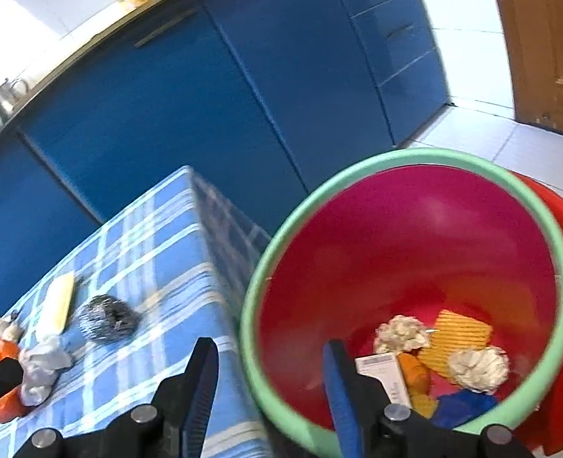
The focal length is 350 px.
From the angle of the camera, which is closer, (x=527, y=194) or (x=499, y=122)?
(x=527, y=194)

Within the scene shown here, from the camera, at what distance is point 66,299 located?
342mm

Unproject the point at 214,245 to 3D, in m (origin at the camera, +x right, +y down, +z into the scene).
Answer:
(-0.066, 0.016, 0.335)

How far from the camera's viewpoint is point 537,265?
0.208m

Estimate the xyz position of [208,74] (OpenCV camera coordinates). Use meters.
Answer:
(-0.158, -0.348, 0.706)

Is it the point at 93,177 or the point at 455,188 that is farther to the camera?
the point at 93,177

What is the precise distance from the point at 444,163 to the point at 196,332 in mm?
238

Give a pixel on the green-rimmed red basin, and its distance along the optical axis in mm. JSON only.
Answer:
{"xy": [410, 270], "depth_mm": 371}

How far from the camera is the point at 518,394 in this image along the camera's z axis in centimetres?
12.5

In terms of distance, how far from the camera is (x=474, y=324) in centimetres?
36.2

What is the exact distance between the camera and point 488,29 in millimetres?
857

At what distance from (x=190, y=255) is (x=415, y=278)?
253mm

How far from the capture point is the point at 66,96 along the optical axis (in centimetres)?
55.3

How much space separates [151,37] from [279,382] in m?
0.684

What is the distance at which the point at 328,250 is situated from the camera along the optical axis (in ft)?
1.080

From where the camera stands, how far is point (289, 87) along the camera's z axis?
83.1cm

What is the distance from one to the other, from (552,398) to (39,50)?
1.424m

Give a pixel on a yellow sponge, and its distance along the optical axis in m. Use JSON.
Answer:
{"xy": [458, 340], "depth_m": 0.364}

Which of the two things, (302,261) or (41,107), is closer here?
(302,261)

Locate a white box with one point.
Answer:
(384, 374)
